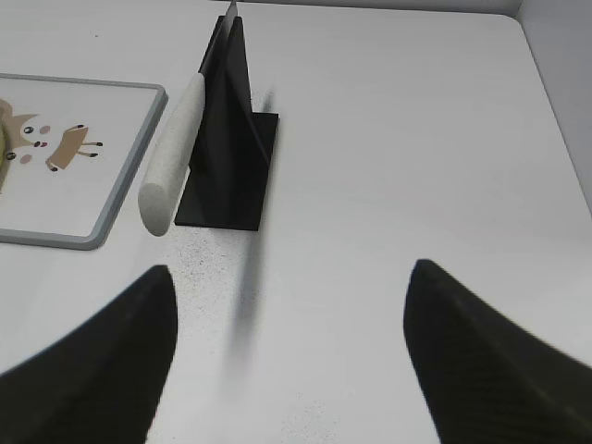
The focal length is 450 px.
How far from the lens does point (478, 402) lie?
0.084m

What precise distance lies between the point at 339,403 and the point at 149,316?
0.260 m

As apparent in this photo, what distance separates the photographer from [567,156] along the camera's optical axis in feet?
1.512

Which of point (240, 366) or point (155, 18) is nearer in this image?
point (240, 366)

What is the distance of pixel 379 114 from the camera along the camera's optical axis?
50.1 centimetres

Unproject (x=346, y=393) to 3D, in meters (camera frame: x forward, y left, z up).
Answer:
(0.327, -0.035, -0.135)

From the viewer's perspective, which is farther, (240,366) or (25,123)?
(25,123)

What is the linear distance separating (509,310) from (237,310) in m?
0.217

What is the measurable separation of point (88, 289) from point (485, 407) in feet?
1.191

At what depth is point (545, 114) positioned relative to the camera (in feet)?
1.634

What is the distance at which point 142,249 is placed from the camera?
1.315 ft

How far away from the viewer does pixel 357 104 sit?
51.1cm

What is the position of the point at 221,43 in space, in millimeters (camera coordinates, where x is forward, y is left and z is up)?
(374, 63, 133)

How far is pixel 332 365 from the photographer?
0.338 metres

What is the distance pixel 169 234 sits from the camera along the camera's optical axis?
1.345 ft

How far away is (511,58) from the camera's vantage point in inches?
21.97

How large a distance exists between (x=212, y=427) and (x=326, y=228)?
0.605ft

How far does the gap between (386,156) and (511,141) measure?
134 mm

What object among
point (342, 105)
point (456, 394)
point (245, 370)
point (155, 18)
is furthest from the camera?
point (155, 18)

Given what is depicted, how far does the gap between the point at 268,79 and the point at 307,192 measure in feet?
0.585

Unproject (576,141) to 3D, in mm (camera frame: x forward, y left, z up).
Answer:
(458, -279, 64)

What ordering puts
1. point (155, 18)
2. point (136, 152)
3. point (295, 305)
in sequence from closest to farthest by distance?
point (295, 305), point (136, 152), point (155, 18)

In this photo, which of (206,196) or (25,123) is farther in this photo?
(25,123)
